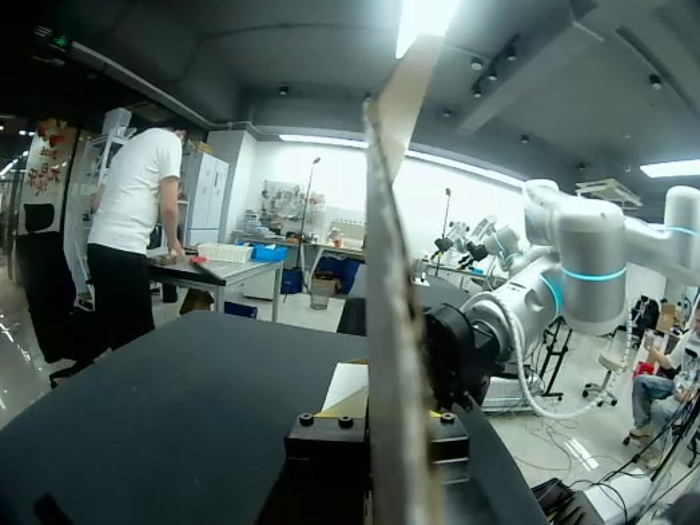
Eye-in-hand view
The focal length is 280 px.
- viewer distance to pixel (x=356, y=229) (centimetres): 459
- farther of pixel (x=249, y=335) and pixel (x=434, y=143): pixel (x=434, y=143)
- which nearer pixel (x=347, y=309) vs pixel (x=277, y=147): pixel (x=347, y=309)
